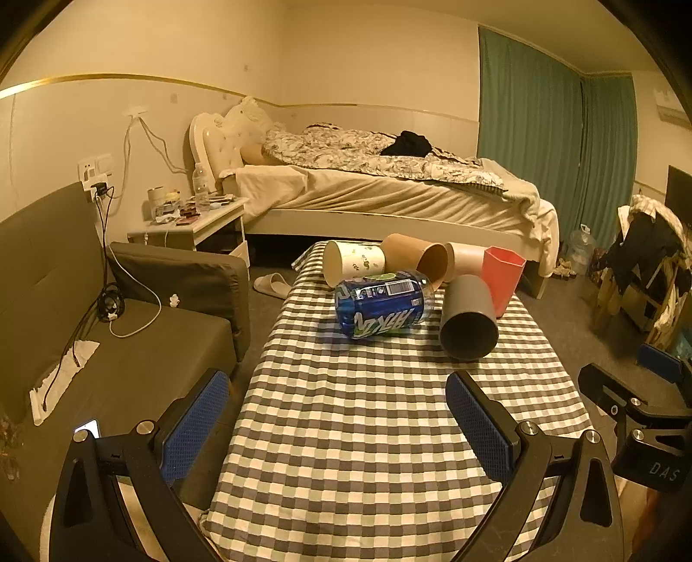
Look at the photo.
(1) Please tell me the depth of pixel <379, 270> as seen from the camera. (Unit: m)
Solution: 0.40 m
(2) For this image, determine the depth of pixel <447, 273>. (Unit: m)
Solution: 0.42 m
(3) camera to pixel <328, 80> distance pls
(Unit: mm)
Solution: 2024 mm
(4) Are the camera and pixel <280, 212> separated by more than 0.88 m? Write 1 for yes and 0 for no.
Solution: 1
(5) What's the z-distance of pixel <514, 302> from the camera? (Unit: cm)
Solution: 39 cm
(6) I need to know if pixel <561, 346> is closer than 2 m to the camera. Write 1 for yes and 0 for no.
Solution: 1
